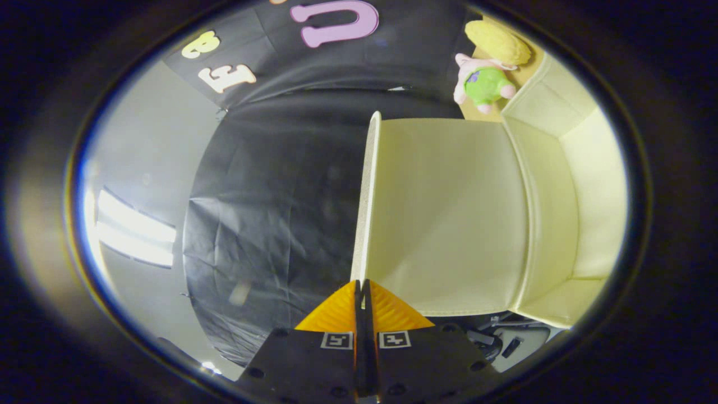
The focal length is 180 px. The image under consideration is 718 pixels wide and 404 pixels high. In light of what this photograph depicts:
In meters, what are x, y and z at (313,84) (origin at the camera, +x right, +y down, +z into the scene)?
(-0.240, -0.685, 0.666)

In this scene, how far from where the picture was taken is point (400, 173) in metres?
0.220

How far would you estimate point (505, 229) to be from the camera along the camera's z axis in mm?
182

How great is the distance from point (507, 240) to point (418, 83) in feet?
2.764

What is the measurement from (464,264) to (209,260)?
2.889 ft

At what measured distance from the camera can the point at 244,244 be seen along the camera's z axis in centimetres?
58.3

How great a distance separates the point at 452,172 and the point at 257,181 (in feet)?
2.267

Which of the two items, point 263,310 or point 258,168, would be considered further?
point 258,168

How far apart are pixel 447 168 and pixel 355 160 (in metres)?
0.493

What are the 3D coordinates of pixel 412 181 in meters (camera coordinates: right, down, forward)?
(0.059, -0.038, 0.215)

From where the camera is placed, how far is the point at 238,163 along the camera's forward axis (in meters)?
0.663

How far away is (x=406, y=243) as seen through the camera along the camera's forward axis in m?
0.198

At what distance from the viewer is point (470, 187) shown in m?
0.201

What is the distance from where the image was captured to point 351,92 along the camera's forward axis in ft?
2.278

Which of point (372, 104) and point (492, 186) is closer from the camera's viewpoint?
point (492, 186)

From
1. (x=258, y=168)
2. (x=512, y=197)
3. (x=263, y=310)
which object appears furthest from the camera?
(x=258, y=168)

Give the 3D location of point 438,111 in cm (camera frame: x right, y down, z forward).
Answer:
(34.3, -51.2, 68.2)

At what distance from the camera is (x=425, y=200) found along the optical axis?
207mm

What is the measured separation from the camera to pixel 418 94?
2.273 ft

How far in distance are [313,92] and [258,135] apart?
1.158 feet

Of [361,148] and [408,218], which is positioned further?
[361,148]

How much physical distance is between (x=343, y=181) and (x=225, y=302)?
768 millimetres

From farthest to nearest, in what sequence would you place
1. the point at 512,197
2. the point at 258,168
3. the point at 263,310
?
1. the point at 258,168
2. the point at 263,310
3. the point at 512,197
